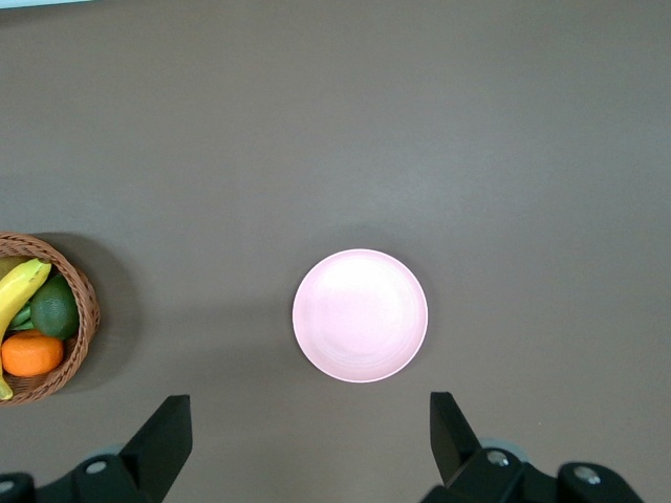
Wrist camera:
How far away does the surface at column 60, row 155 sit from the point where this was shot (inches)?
24.2
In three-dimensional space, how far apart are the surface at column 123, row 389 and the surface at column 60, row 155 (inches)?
14.7
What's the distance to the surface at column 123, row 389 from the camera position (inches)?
24.7
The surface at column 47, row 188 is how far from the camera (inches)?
24.3
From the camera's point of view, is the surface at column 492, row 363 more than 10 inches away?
yep
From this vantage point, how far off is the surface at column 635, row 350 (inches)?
23.8
